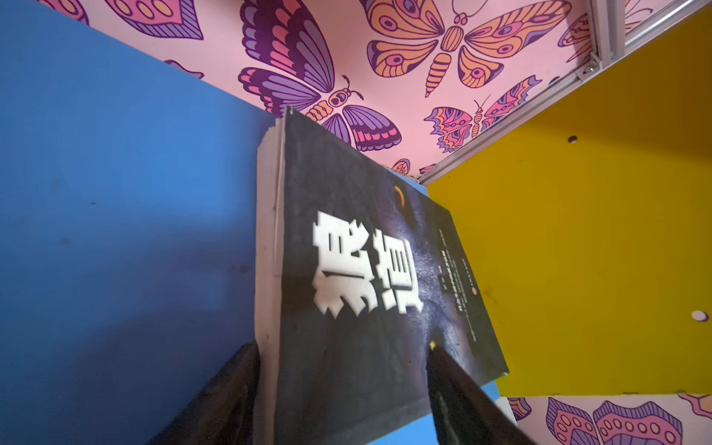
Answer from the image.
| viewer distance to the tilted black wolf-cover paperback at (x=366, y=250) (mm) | 143 |
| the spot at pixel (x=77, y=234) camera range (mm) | 85 |
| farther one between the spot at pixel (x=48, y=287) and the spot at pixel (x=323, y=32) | spot at pixel (x=323, y=32) |
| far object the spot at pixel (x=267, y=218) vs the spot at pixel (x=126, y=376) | spot at pixel (x=267, y=218) |
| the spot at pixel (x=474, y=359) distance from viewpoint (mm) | 183 |
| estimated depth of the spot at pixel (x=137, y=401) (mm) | 78 |
